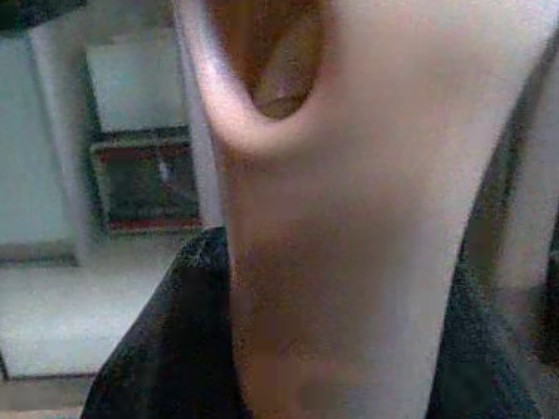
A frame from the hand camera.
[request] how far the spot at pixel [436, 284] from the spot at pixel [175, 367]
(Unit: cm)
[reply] 2.7
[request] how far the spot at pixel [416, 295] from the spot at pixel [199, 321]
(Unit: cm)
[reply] 2.4
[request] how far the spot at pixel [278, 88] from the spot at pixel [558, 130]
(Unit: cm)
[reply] 77.7
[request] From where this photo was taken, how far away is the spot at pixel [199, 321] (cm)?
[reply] 6.6
